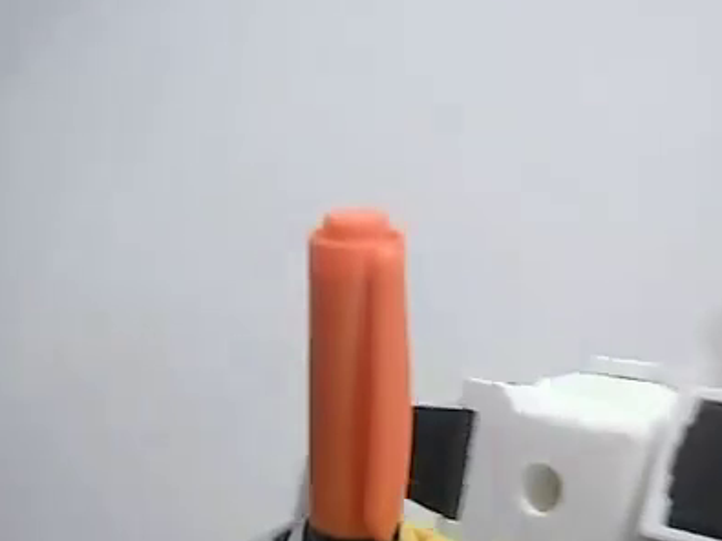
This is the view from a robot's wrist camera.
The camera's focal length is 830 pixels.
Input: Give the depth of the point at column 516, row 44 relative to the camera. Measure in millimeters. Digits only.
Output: 939
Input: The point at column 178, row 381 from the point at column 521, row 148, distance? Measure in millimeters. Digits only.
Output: 493
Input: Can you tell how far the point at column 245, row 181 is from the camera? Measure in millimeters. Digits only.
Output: 1078
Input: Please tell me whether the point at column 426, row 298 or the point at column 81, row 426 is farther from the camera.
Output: point at column 81, row 426
